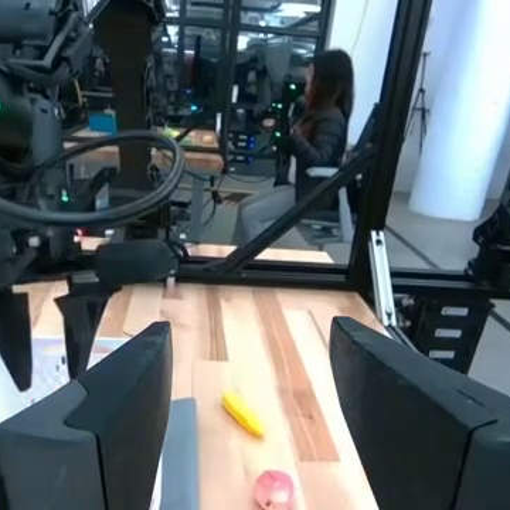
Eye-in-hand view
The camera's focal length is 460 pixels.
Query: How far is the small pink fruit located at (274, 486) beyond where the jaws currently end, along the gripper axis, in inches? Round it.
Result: 7
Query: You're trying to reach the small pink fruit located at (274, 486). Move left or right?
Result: right
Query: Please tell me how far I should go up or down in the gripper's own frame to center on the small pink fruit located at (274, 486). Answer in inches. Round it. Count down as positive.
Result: 9
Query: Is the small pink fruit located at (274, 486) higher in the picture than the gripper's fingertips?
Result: no
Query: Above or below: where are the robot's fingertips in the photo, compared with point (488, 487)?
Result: above
